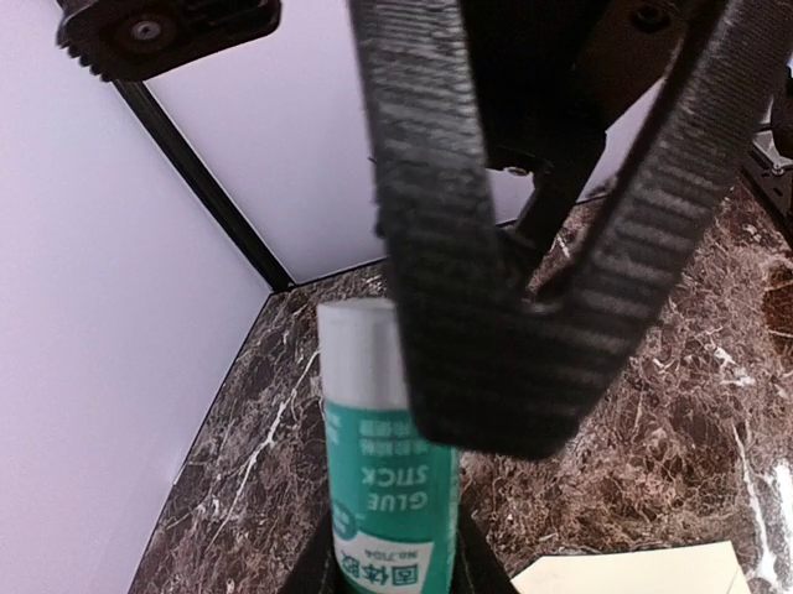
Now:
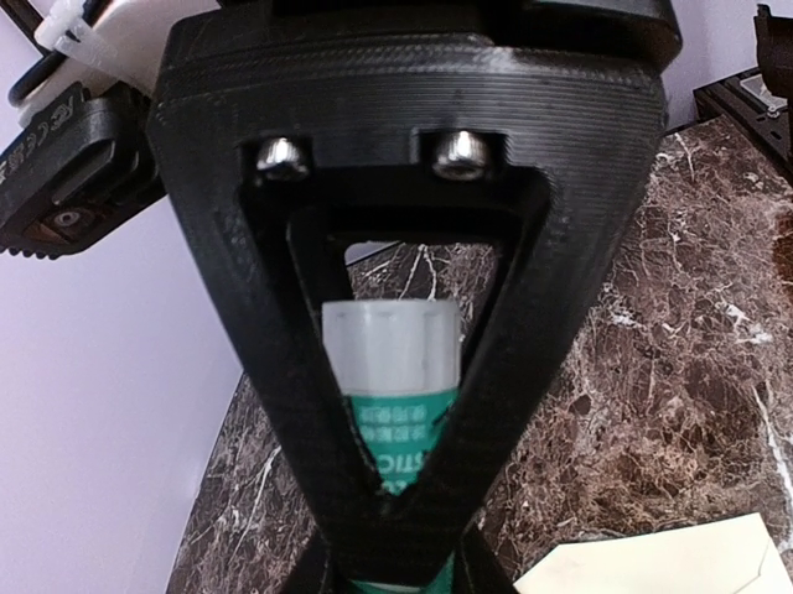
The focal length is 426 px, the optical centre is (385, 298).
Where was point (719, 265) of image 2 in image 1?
[711, 309]
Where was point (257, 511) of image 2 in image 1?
[238, 503]
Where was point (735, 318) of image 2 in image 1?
[722, 360]
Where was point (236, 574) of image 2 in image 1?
[211, 563]
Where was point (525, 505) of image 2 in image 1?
[510, 518]
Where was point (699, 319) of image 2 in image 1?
[688, 358]
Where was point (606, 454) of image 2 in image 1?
[590, 476]
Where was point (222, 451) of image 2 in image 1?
[206, 439]
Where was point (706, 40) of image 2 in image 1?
hidden
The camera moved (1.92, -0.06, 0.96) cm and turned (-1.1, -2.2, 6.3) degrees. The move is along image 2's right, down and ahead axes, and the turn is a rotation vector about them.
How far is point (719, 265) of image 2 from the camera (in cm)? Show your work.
Same point in image 1: (711, 309)
Lens distortion: too large to triangulate
Estimated depth: about 26.0 cm
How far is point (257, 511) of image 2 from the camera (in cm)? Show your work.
Same point in image 1: (238, 503)
Lens distortion: too large to triangulate
Estimated depth: about 39.2 cm
